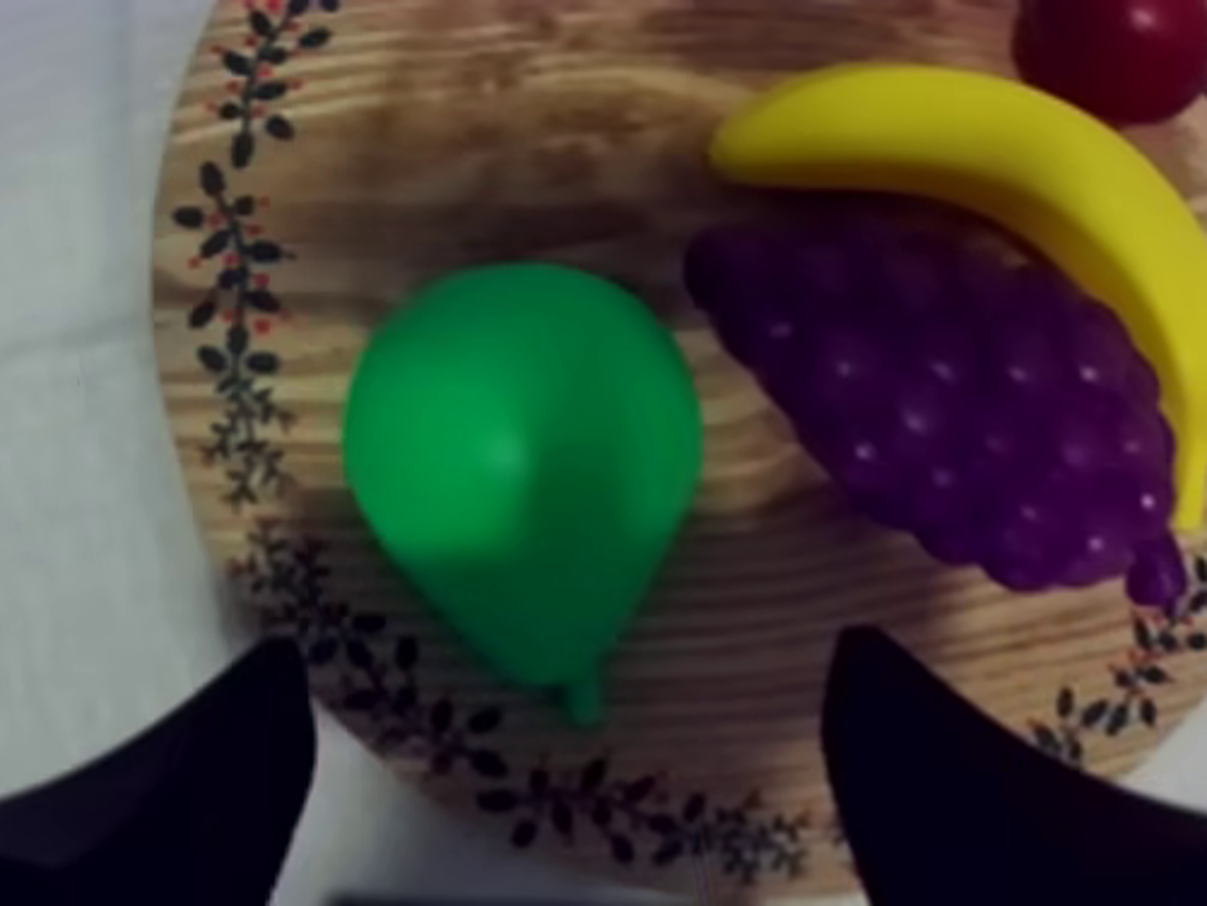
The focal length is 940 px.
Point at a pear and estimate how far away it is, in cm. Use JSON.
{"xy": [528, 471], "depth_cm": 14.4}
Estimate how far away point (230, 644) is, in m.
0.201
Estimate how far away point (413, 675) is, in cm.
19.2
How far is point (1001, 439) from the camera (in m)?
0.157
